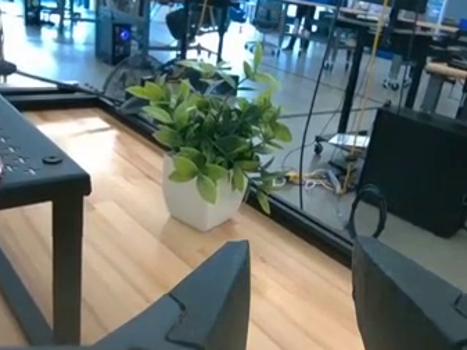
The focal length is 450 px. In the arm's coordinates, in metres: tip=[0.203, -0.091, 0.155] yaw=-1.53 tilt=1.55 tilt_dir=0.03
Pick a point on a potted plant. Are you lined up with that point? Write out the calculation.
Potted plant: at (219, 132)
Going straight down, the gripper lands: below the picture
Gap right in the picture ~ -0.041 m
Gap up in the picture ~ 0.306 m
Picture right, in the arm's axes = (cos(yaw), sin(yaw)) = (cos(-1.53), sin(-1.53)) = (0.041, -0.999)
Picture up, in the arm's axes = (-sin(yaw), cos(yaw)) = (0.999, 0.041)
Move = gap right * picture right + gap up * picture up = -0.041 * (0.041, -0.999) + 0.306 * (0.999, 0.041) = (0.304, 0.054) m
New position = tip + move = (0.203, -0.091) + (0.304, 0.054) = (0.507, -0.037) m
Length of the move = sqrt(0.304**2 + 0.054**2) = 0.309 m
Lined up (within 0.02 m)? 0.309 >= 0.02, so no
